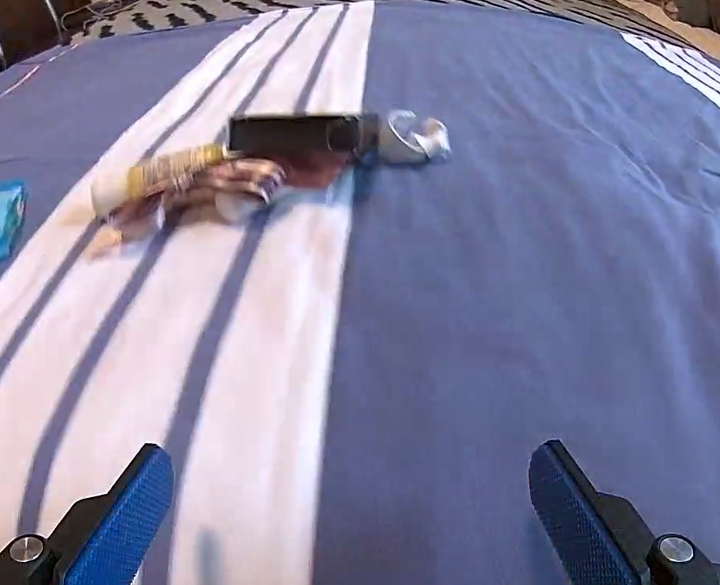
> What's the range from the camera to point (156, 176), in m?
about 0.248 metres
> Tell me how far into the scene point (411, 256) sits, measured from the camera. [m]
about 0.214 metres
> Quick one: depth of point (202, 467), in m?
about 0.141 metres
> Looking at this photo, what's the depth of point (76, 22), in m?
about 1.385 metres
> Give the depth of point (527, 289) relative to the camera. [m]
about 0.195 metres
